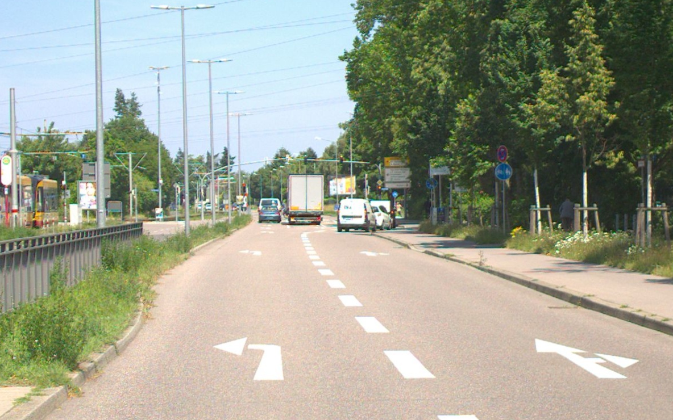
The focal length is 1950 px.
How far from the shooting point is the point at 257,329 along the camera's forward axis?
2280cm

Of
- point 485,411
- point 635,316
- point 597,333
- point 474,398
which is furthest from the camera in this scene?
point 635,316

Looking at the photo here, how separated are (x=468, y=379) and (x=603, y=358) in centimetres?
294

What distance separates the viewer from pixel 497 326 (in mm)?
23838

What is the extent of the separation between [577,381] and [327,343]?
4624 millimetres

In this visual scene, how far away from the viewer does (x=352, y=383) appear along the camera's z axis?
1608 cm

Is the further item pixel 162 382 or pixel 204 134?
pixel 204 134

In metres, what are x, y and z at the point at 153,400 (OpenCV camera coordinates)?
(-1.38, 1.44, 14.71)

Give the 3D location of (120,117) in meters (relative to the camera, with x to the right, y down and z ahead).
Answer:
(-4.63, -1.96, 41.72)

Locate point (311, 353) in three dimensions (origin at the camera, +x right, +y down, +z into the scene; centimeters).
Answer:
(-25, 141, 1923)

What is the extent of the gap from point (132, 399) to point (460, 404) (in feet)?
8.15

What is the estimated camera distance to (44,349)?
51.8 feet

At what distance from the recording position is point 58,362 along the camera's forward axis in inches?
616

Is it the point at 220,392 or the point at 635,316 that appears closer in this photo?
the point at 220,392

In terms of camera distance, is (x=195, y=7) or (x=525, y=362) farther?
(x=195, y=7)

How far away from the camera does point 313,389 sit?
50.9ft

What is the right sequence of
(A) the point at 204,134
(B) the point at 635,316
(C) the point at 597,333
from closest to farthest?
(C) the point at 597,333 → (B) the point at 635,316 → (A) the point at 204,134

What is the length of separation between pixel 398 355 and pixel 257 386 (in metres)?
3.49

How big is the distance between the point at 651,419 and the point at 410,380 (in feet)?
10.8

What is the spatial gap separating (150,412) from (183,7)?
191ft

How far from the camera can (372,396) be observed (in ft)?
49.3

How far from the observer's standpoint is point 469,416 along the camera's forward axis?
44.5 feet

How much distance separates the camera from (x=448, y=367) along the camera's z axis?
17682mm
